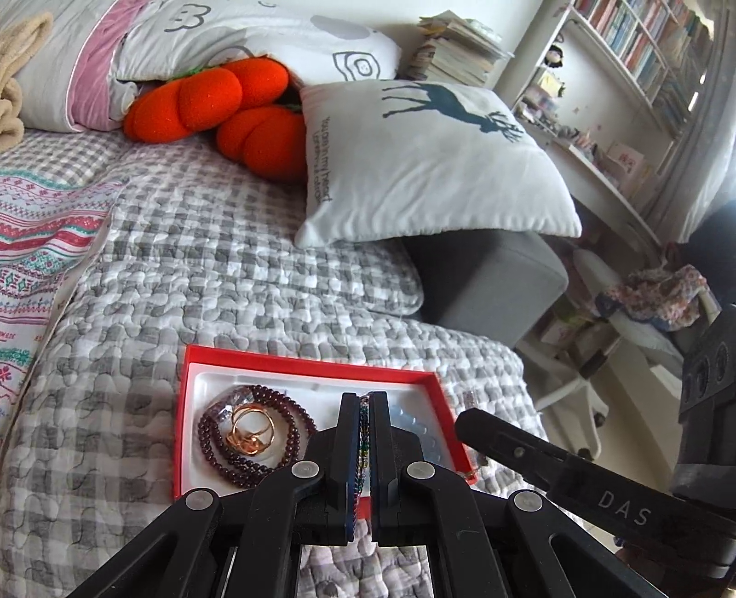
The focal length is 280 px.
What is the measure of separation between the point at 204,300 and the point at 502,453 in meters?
0.27

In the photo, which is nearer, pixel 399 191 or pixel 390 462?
pixel 390 462

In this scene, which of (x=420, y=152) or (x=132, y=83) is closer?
(x=420, y=152)

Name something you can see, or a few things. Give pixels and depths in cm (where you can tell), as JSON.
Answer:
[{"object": "dark red bead bracelet", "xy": [275, 409]}, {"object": "red jewelry box", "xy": [294, 365], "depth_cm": 21.1}, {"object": "thin multicoloured bead bracelet", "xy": [364, 441]}, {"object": "deer-print pillow", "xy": [428, 161], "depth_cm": 39.9}]

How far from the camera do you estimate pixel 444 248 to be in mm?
477

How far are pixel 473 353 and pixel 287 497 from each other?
365mm

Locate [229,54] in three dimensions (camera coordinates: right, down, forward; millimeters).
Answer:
(-286, -522, 501)

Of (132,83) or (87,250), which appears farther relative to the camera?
(132,83)

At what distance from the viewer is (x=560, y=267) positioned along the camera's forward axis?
454mm

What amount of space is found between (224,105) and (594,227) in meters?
1.41

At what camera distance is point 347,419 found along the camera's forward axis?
9.9cm

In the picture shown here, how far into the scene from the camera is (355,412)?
10.4 centimetres

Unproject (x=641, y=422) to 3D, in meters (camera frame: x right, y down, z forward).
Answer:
(1.209, 0.504, 1.079)

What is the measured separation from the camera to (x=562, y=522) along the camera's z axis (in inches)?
2.14

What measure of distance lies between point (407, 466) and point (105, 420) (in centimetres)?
20.6

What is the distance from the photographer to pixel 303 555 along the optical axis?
16.6 centimetres

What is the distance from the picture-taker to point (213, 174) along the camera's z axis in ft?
1.64

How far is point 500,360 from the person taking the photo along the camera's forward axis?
0.42 m
